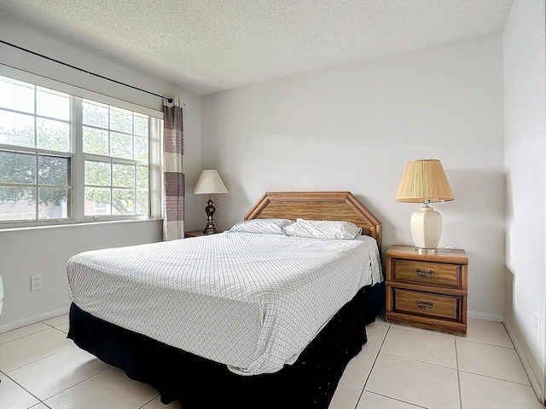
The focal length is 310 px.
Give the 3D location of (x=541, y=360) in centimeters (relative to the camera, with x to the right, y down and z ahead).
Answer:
(135, 78, 156)

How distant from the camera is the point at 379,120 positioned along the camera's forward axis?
118 inches

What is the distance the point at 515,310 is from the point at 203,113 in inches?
150

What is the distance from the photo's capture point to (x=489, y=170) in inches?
101

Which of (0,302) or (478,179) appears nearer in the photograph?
(0,302)

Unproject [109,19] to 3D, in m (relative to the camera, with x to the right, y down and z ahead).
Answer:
(-1.25, -1.42, 2.37)

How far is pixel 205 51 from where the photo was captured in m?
2.88

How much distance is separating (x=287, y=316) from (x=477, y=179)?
2.26 metres

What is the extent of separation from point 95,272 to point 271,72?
262 centimetres

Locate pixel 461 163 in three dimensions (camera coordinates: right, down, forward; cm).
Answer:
(162, -36, 267)

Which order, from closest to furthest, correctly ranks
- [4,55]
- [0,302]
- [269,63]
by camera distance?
[0,302], [4,55], [269,63]

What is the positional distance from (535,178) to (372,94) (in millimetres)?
1694

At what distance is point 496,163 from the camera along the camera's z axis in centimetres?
255

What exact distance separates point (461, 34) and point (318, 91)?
1.32 m

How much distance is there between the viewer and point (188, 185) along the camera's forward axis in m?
3.99

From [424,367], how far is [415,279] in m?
0.73

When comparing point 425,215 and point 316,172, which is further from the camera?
point 316,172

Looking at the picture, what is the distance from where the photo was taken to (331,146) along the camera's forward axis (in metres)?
3.24

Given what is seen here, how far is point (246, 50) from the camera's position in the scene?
2.87 metres

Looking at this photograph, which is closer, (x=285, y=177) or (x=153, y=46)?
(x=153, y=46)

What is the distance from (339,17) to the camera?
7.68 feet

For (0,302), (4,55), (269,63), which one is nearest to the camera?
(0,302)

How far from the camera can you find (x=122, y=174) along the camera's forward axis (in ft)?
10.8
